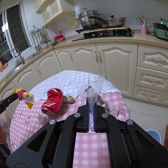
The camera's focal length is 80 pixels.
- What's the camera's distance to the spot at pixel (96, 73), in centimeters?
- I'd say 100.0 centimeters.
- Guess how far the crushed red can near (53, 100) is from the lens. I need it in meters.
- About 0.252 meters.
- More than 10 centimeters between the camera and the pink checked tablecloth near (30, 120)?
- Yes.
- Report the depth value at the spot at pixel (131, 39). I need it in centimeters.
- Its depth is about 47.2 centimeters.
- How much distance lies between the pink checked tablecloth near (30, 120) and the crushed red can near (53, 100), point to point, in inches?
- Estimated: 6.7 inches.
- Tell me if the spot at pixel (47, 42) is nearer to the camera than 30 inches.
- No.
